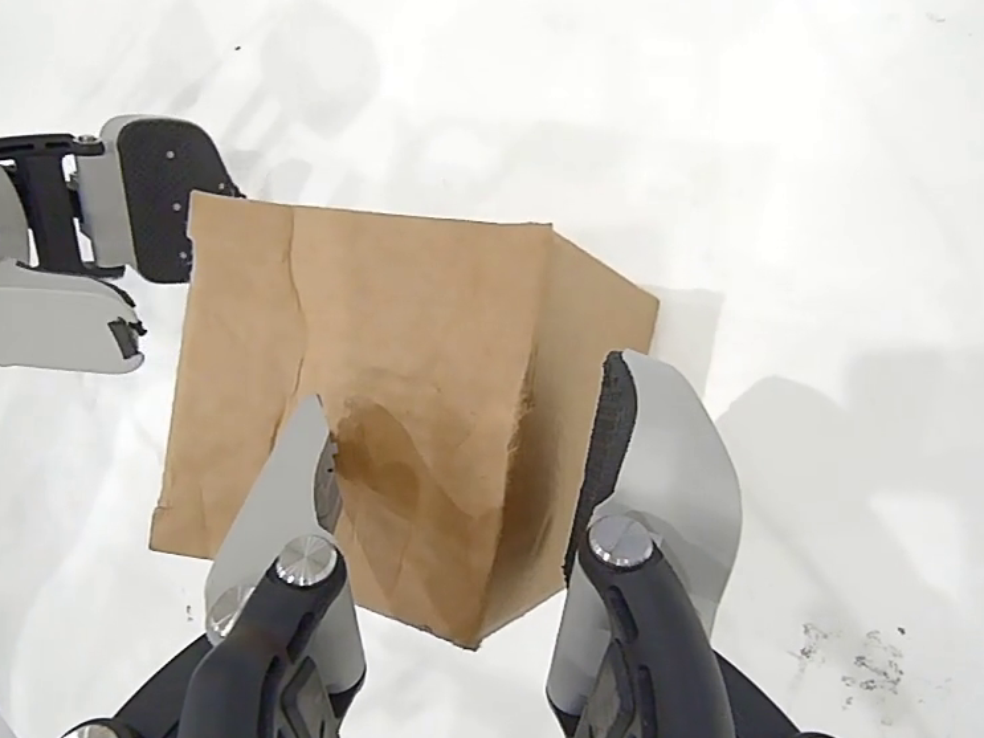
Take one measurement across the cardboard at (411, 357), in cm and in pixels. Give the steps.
Actual size ≈ 6.8 cm
Endpoints: (380, 612), (429, 219)
Size in the image = √((429 − 380)² + (612 − 219)²) = 396 px
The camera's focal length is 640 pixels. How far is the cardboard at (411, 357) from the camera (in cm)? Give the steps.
Depth = focal length × actual size / size in the image = 640 × 6.8 / 396 = 11.0 cm
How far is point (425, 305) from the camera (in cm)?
10.7
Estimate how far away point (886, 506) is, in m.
0.152
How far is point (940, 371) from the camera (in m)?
0.146
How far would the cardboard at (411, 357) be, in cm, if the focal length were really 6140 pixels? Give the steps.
Depth = focal length × actual size / size in the image = 6140 × 6.8 / 396 = 105.4 cm
